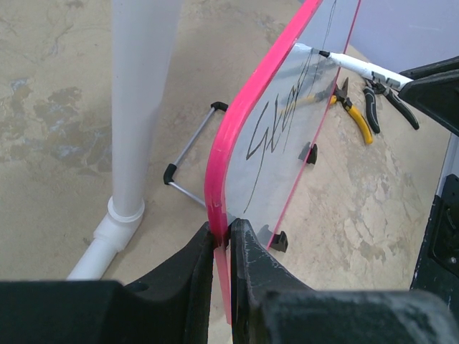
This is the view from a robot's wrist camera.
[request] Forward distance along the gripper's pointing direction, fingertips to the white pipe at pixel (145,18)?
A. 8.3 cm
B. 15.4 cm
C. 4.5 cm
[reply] C
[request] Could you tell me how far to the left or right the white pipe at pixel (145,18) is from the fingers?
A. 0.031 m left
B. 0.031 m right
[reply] A
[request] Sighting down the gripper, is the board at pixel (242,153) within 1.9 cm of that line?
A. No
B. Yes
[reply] A
